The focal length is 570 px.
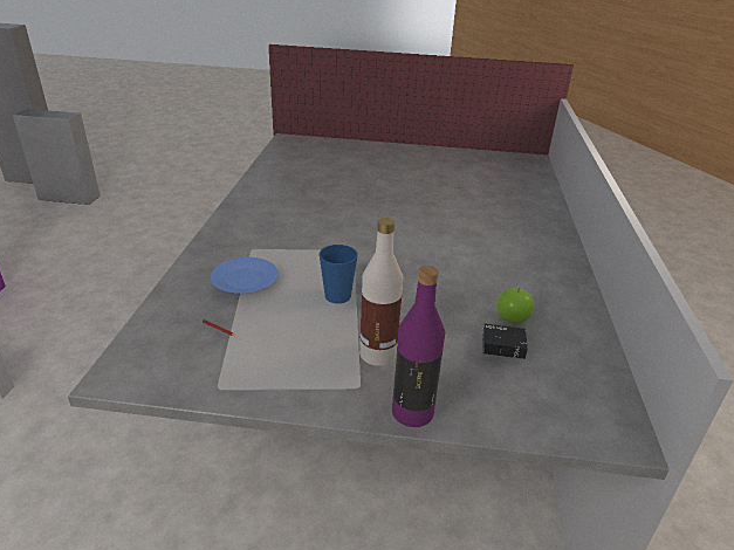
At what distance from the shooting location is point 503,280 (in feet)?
4.625

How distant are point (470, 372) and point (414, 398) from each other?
202 millimetres

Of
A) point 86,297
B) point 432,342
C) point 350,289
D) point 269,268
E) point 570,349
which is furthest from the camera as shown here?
point 86,297

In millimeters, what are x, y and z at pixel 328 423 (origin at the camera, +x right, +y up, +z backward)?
(-68, -259, -1002)

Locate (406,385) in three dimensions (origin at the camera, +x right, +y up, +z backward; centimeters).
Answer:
(6.6, -18.5, -95.4)

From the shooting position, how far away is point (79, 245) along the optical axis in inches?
103.88

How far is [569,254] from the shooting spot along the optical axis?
60.15 inches

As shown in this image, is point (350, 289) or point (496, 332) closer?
point (496, 332)

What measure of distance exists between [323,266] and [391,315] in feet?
0.805

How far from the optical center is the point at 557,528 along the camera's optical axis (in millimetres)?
1512

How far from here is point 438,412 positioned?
1.032m

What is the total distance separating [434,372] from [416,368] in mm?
38

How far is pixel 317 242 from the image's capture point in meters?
1.532

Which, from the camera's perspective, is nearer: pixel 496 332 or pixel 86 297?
pixel 496 332

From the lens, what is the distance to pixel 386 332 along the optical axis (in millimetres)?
1089

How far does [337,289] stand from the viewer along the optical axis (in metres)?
1.272

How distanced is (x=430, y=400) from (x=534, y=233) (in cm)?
81.3
